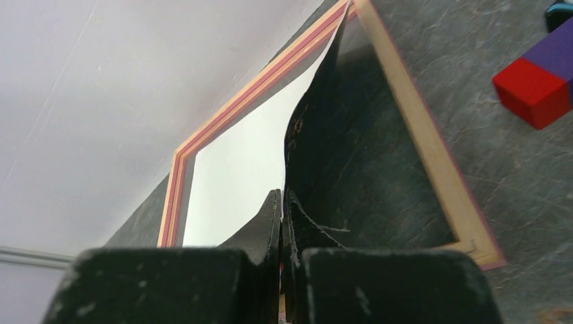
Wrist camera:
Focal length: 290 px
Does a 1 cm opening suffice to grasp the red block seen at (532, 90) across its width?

Nope.

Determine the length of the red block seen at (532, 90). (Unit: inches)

My estimate is 1.7 in.

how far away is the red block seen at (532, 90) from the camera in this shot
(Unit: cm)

I'd say 16.5 cm.

